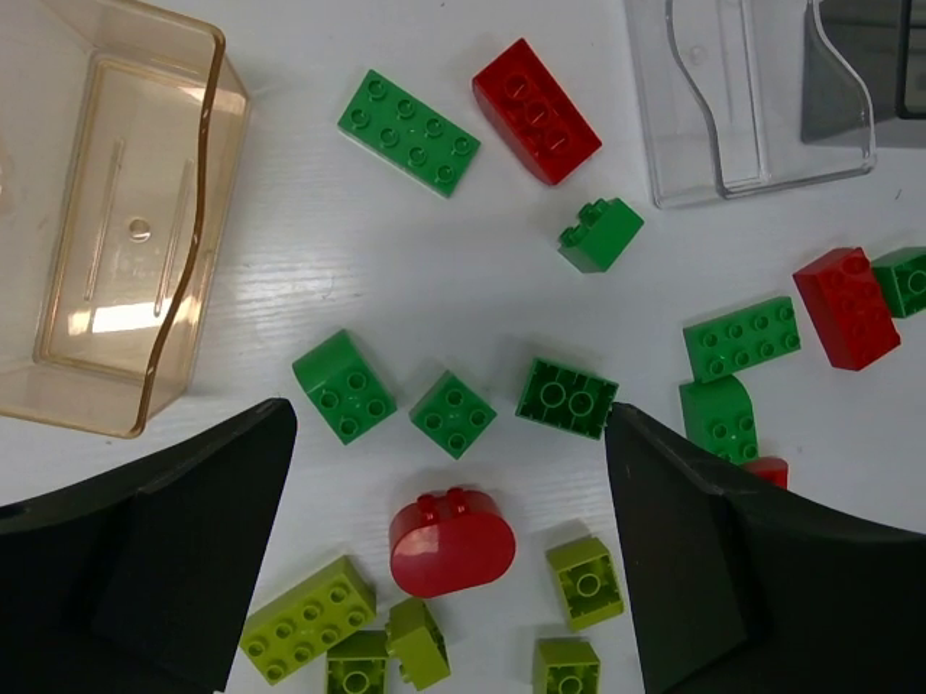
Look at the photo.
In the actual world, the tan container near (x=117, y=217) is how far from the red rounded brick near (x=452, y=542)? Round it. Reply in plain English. Roughly 22 centimetres in a straight line.
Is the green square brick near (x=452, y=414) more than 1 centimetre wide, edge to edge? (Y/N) Y
